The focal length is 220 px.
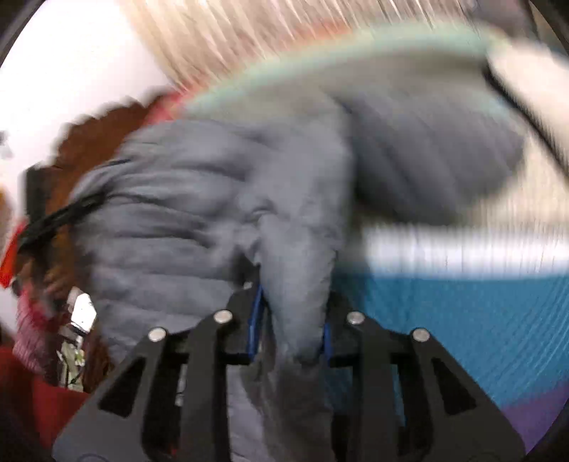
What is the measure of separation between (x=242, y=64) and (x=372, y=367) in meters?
1.610

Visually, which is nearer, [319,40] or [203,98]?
[319,40]

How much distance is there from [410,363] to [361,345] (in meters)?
0.021

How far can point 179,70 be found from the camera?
49.37 inches

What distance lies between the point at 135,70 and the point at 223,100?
3.848 ft

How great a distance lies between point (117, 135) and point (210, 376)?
4.614 ft

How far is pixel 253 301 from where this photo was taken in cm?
9.5

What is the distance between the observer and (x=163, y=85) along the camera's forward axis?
4.182ft

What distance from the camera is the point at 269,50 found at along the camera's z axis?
1037 mm

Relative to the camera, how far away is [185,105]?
88.8 centimetres

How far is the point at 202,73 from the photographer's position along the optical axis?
4.116 feet

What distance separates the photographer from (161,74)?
1.235 metres

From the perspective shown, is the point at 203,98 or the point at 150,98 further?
the point at 150,98

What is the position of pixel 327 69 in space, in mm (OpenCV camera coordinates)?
(126, -495, 550)

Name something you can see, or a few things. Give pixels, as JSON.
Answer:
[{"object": "garment", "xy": [178, 214]}, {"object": "curtain", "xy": [232, 36]}]

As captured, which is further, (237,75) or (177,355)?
(237,75)

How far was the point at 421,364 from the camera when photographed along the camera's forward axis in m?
0.051

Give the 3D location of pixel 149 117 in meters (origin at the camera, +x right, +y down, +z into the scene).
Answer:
(-0.893, -0.717, 1.089)
